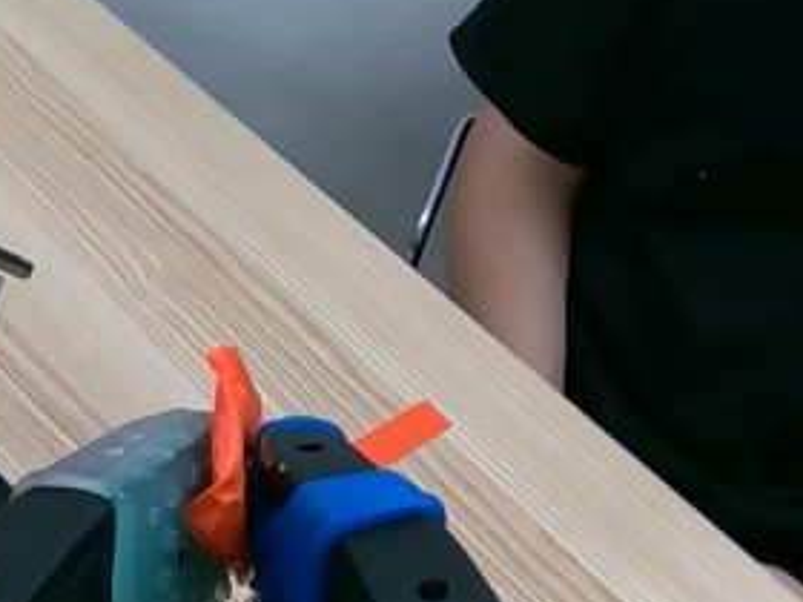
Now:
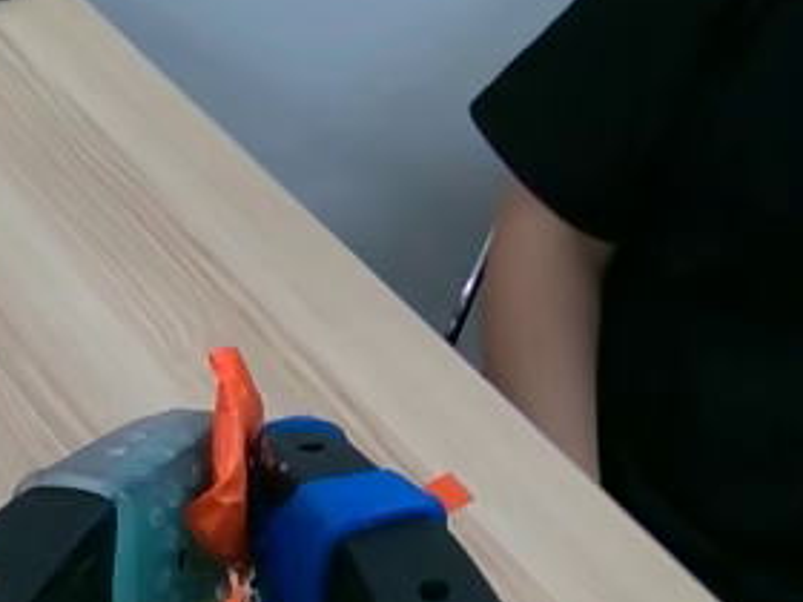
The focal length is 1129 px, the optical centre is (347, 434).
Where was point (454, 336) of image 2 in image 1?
[416, 259]
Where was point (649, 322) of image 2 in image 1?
[617, 238]
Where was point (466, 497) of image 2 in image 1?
[443, 425]
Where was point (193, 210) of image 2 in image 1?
[142, 141]
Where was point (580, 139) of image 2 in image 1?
[539, 51]
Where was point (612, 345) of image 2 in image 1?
[580, 264]
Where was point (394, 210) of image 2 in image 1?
[345, 141]
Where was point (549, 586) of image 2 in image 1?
[535, 509]
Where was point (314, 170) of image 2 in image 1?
[261, 102]
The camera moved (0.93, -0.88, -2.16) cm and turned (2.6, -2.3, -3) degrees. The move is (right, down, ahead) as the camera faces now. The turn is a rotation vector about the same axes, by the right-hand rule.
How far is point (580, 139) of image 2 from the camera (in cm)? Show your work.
Same point in image 1: (539, 51)
Lens distortion: small
With the camera's turn undone = (539, 51) rotated by (-2.6, 2.3, 3) degrees = (601, 116)
Shift in y = 116 - 139 = -23 px
Pixels from centre = 116 - 434 = -318 px
Depth = (focal length * move down - pixels from centre * move ahead) / shift = (1129 * (-0.88) - (-318) * (-2.16)) / (-23) = (-993.52 - 686.88) / (-23) = -1680.4 / (-23) = 73.1 cm
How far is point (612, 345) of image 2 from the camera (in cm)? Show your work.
Same point in image 1: (580, 264)
Lens distortion: small
With the camera's turn undone = (580, 264) rotated by (-2.6, 2.3, 3) degrees = (634, 328)
Shift in x = 634 - 612 = 22 px
Pixels from centre = 634 - 347 = 287 px
Depth = (focal length * move right - pixels from centre * move ahead) / shift = (1129 * 0.93 - 287 * (-2.16)) / 22 = (1049.97 - (-619.92)) / 22 = 1669.89 / 22 = 75.9 cm
